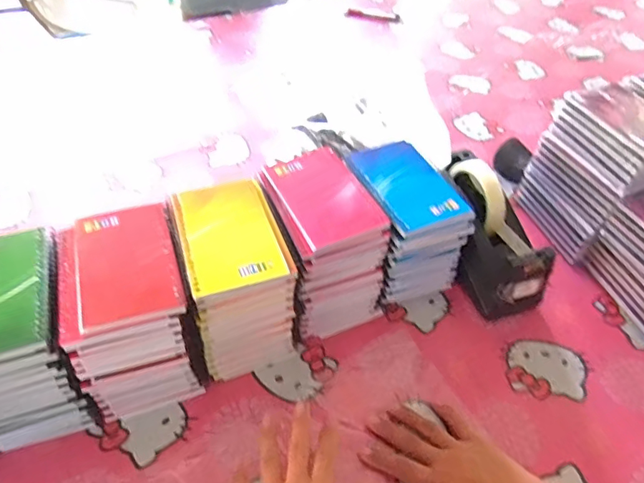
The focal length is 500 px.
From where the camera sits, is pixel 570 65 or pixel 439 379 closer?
pixel 439 379

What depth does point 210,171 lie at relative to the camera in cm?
74.8

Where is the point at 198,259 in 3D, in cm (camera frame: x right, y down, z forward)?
(-10.7, 1.6, 43.1)

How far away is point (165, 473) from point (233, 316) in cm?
15.3

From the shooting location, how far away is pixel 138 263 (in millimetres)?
437

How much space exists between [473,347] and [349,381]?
0.474 ft

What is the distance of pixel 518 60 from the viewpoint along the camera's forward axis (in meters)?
1.023

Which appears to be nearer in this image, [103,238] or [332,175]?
[103,238]

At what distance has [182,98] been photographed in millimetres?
895

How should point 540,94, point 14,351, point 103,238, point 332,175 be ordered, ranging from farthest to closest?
1. point 540,94
2. point 332,175
3. point 103,238
4. point 14,351

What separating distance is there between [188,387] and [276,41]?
33.19 inches

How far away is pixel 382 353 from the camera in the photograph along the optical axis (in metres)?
0.542

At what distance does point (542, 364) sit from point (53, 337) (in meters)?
0.476

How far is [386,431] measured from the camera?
1.563ft

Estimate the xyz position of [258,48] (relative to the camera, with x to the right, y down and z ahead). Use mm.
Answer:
(-136, -414, 1066)

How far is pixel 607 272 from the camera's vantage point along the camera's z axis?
1.955 feet

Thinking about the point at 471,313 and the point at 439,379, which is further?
the point at 471,313

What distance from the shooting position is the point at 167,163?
74.9 centimetres

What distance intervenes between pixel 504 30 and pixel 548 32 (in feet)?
0.341

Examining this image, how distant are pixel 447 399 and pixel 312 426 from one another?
0.156 m

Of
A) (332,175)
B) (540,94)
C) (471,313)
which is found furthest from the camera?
(540,94)

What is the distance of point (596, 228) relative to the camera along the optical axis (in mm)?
600

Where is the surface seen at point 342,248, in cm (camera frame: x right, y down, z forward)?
(2.0, 0.6, 46.7)
